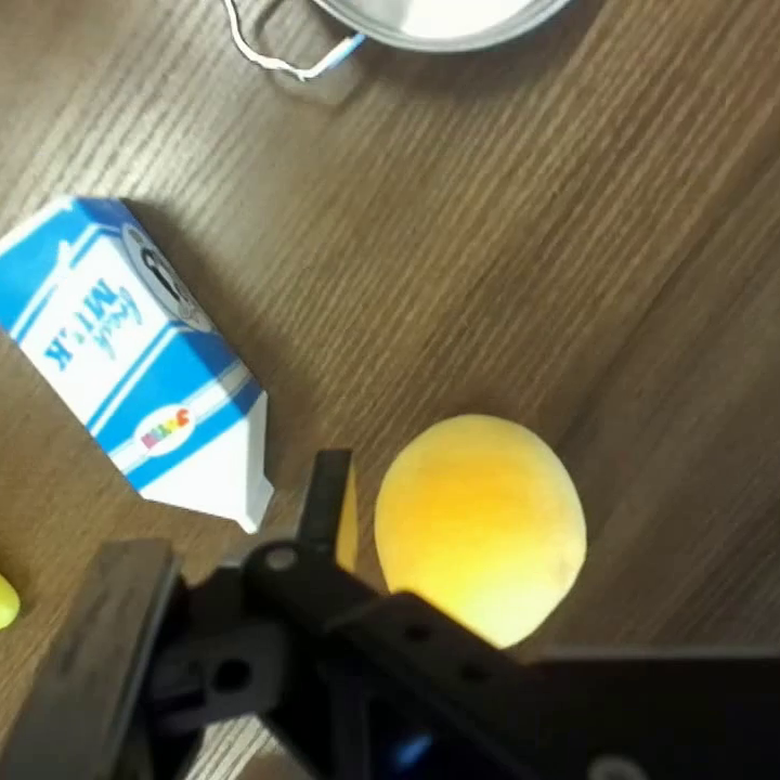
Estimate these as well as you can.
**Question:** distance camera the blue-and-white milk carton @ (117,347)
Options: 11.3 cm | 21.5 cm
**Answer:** 21.5 cm

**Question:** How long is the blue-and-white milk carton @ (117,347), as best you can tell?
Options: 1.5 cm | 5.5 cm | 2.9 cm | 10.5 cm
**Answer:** 10.5 cm

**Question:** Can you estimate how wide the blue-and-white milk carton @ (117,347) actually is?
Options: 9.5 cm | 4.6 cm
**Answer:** 4.6 cm

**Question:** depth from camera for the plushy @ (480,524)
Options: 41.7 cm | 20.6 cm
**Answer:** 20.6 cm

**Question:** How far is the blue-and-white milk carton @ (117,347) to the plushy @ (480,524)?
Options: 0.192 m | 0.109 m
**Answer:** 0.109 m

